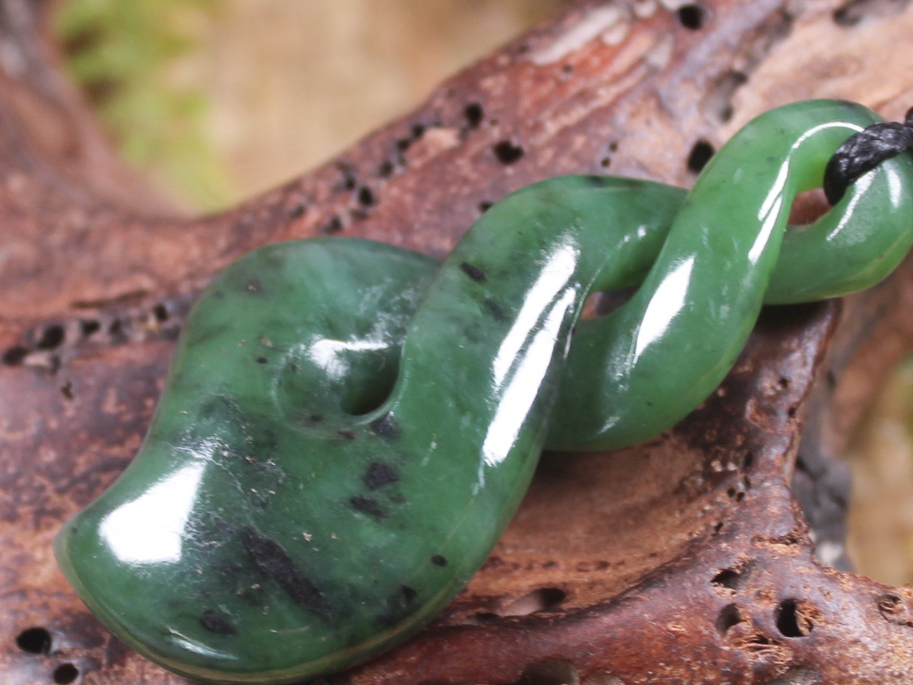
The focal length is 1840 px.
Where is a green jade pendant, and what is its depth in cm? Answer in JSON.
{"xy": [445, 396], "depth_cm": 9.5}
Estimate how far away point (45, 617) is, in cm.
10.3
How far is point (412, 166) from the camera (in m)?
0.115
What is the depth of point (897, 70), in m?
0.113
